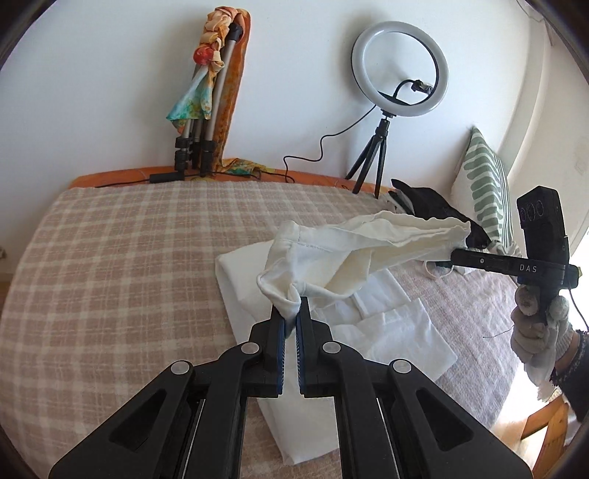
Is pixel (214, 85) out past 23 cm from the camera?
Yes
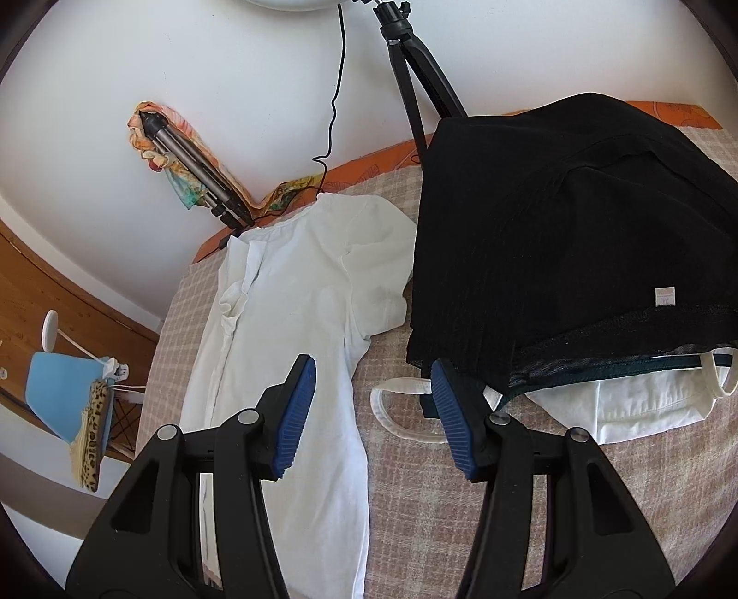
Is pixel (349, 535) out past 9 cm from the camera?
Yes
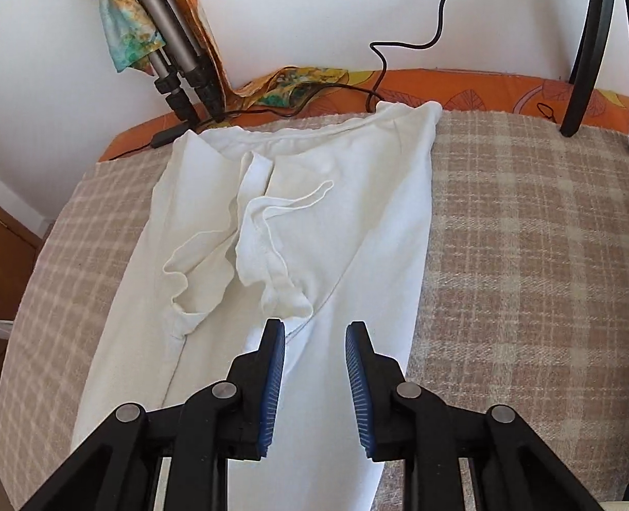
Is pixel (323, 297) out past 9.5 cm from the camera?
Yes
